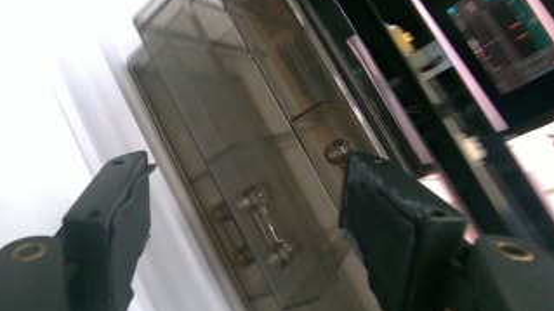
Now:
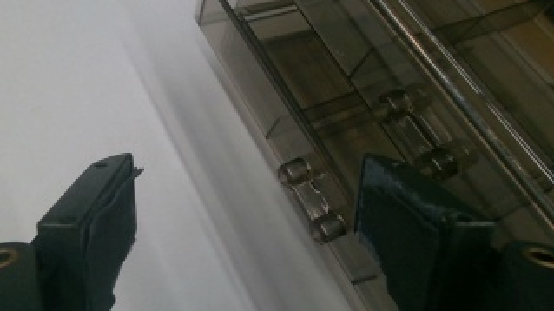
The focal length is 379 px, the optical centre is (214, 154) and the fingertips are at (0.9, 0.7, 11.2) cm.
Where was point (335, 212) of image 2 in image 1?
[283, 241]
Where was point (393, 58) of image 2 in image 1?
[333, 111]
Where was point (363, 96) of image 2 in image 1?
[301, 138]
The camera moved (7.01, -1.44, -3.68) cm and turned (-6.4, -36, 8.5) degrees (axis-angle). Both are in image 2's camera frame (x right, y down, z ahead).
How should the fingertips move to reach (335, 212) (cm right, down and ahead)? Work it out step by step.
Match in image 1: (283, 241)
Lens distortion: small
With the camera's turn undone = (283, 241) rotated by (6.4, 36, -8.5) degrees = (621, 185)
Disparity in x = 621 − 335 = 286 px
Pixels from centre = 621 − 214 = 407 px
Depth = (focal length × move right − pixels from centre × move ahead) ÷ disparity = (379 × 7.01 − 407 × (-3.68)) ÷ 286 = (2656.79 − (-1497.76)) ÷ 286 = 4154.55 ÷ 286 = 14.5 cm
Right of the camera = (x − centre x) × depth ÷ focal length = (335 − 214) × 14.5 ÷ 379 = 4.6 cm
Down from the camera = (y − centre y) × depth ÷ focal length = (212 − 154) × 14.5 ÷ 379 = 2.2 cm
Offset = (right, down, depth) − fingertips = (4.6, 2.2, 14.5) − (0.9, 0.7, 11.2) = (3.7, 1.5, 3.3) cm
Between the fingers? no
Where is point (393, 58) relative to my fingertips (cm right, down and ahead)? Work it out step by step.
Match in image 1: (333, 111)
Lens distortion: small
With the camera's turn undone = (333, 111) rotated by (6.4, 36, -8.5) degrees = (715, -28)
Disparity in x = 715 − 393 = 322 px
Pixels from centre = 715 − 214 = 501 px
Depth = (focal length × move right − pixels from centre × move ahead) ÷ disparity = (379 × 7.01 − 501 × (-3.68)) ÷ 322 = (2656.79 − (-1843.68)) ÷ 322 = 4500.47 ÷ 322 = 14.0 cm
Right of the camera = (x − centre x) × depth ÷ focal length = (393 − 214) × 14.0 ÷ 379 = 6.6 cm
Down from the camera = (y − centre y) × depth ÷ focal length = (58 − 154) × 14.0 ÷ 379 = -3.5 cm
Offset = (right, down, depth) − fingertips = (6.6, -3.5, 14.0) − (0.9, 0.7, 11.2) = (5.7, -4.2, 2.8) cm
Between the fingers? no
